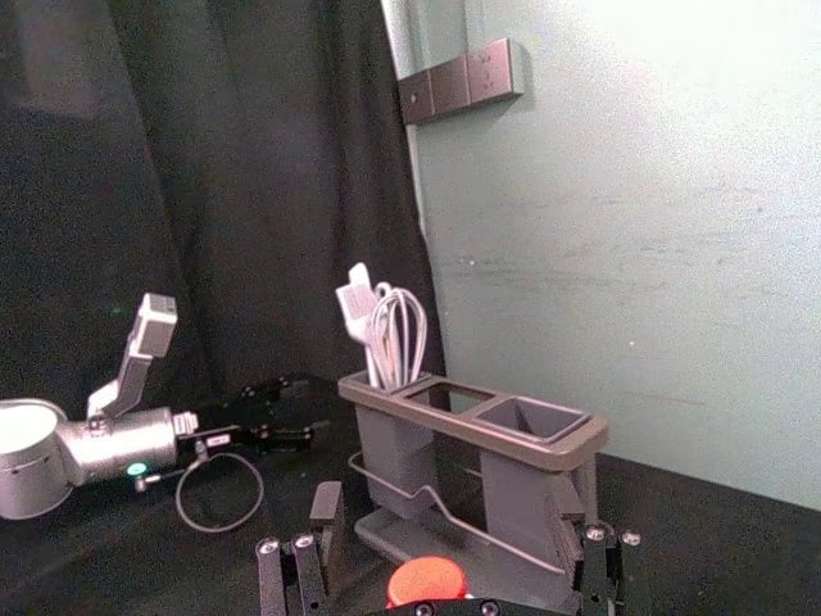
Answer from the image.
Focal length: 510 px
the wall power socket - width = 90 millimetres
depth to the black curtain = 901 millimetres
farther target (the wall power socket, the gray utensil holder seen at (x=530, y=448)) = the wall power socket
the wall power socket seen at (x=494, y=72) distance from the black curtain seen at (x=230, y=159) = 485 millimetres
